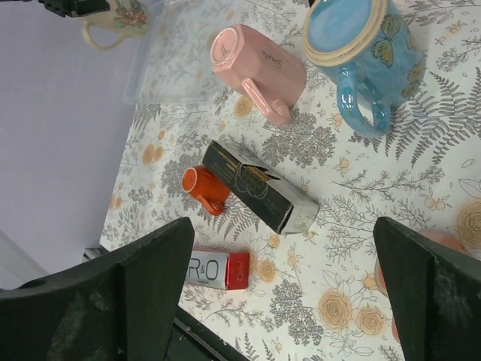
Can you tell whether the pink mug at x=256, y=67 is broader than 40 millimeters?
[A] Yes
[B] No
A
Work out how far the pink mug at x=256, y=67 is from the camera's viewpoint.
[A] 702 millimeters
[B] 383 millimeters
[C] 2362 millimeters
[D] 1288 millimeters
B
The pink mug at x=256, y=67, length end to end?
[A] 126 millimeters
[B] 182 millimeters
A
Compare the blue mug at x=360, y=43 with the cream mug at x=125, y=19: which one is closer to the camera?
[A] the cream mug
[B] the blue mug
B
